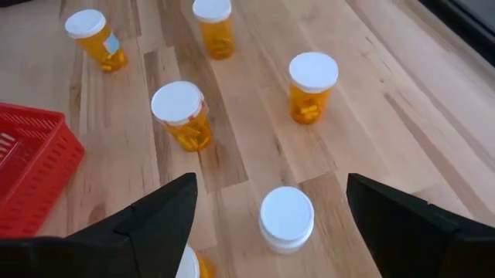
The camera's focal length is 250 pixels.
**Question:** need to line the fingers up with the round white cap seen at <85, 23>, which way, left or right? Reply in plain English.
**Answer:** Relative to my fingers, the round white cap seen at <85, 23> is on my left.

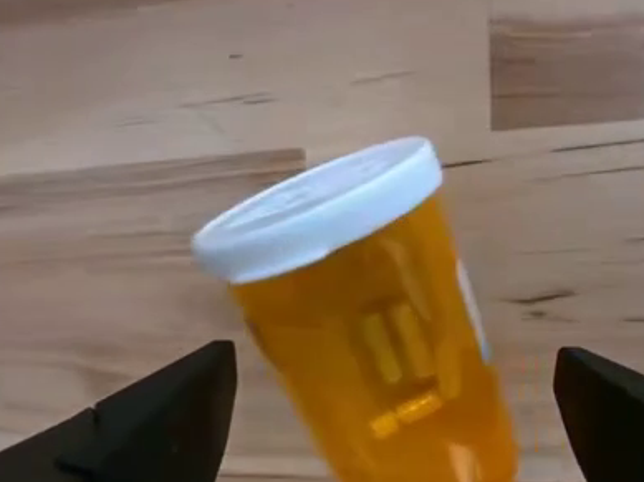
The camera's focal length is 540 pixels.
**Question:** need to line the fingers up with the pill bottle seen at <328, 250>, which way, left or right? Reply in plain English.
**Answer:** Relative to my fingers, the pill bottle seen at <328, 250> is on my left.

